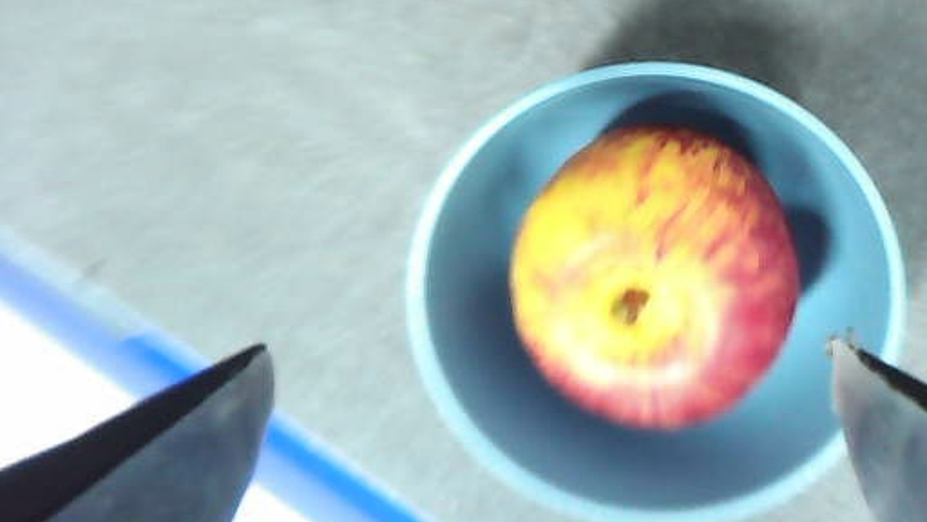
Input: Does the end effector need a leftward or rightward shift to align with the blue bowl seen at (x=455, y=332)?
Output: Left
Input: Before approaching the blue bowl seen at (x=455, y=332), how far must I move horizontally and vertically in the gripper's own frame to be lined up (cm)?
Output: 2.9 cm left, 3.9 cm down
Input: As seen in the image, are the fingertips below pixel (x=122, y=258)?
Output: Yes
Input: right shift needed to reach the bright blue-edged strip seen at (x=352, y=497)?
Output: No
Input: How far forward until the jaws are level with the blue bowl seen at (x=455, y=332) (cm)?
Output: 7.8 cm
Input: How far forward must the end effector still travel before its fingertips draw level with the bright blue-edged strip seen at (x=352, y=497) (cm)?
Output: 12.0 cm
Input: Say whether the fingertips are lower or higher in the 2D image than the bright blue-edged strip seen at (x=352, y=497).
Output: Higher
